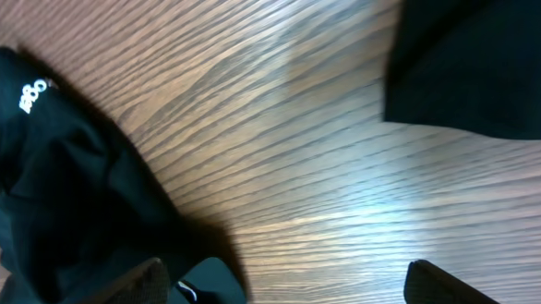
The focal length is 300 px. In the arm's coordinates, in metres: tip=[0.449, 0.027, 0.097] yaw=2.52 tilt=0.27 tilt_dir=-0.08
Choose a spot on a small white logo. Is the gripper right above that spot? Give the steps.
Small white logo: pixel (31, 91)
Going straight down, the gripper lands at: (326, 134)
Error right in the picture ~ -0.191 m
Error up in the picture ~ 0.016 m
Picture right, in the arm's axes = (cos(yaw), sin(yaw)) = (cos(2.52), sin(2.52)) = (-0.813, 0.582)
Picture up, in the arm's axes = (-sin(yaw), cos(yaw)) = (-0.582, -0.813)
Move = error right * picture right + error up * picture up = -0.191 * (-0.813, 0.582) + 0.016 * (-0.582, -0.813) = (0.146, -0.124) m
Goal = tip + move = (0.449, 0.027) + (0.146, -0.124) = (0.595, -0.097) m
Length of the move = sqrt(0.146**2 + (-0.124)**2) = 0.192 m
Lined up (within 0.02 m)? 0.192 >= 0.02, so no
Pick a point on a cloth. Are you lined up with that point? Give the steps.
Cloth: pixel (485, 78)
Going straight down, the gripper lands at: (326, 134)
Error right in the picture ~ 0.069 m
Error up in the picture ~ 0.042 m
Picture right, in the arm's axes = (cos(yaw), sin(yaw)) = (cos(2.52), sin(2.52)) = (-0.813, 0.582)
Picture up, in the arm's axes = (-sin(yaw), cos(yaw)) = (-0.582, -0.813)
Move = error right * picture right + error up * picture up = 0.069 * (-0.813, 0.582) + 0.042 * (-0.582, -0.813) = (-0.081, 0.006) m
Goal = tip + move = (0.449, 0.027) + (-0.081, 0.006) = (0.368, 0.033) m
Length of the move = sqrt((-0.081)**2 + 0.006**2) = 0.081 m
Lined up (within 0.02 m)? 0.081 >= 0.02, so no
